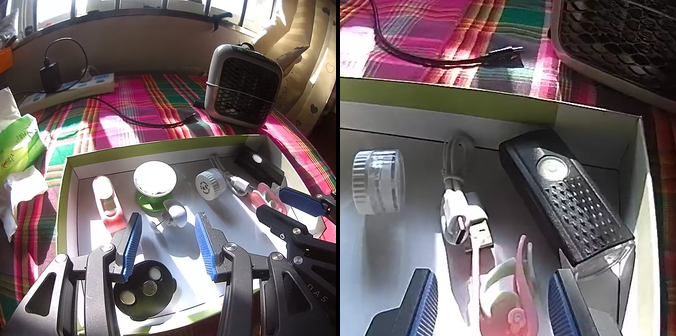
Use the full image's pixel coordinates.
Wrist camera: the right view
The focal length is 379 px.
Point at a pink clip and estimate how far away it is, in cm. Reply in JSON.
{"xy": [508, 314], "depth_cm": 12.0}
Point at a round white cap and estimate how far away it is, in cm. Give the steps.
Location: (377, 182)
Endpoints: (378, 150), (378, 214)
Span in the image = 214 − 150 = 64 px
Real span ≈ 2.6 cm
Depth = focal length × real span ÷ span in the image = 379 × 2.6 ÷ 64 = 15.4 cm
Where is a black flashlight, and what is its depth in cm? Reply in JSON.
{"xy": [569, 197], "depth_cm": 14.1}
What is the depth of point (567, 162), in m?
0.153
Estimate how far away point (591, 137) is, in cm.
16.8
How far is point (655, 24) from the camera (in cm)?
17.6
